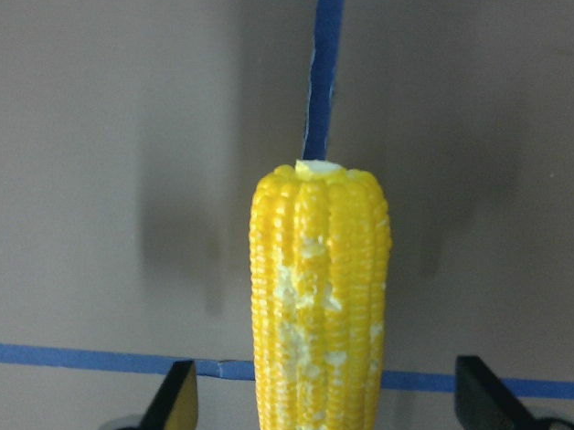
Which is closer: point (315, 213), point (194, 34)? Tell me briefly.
Point (315, 213) is closer to the camera.

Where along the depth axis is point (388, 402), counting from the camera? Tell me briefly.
8.1 inches or so.

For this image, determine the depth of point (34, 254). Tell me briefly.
It's 7.2 inches away.

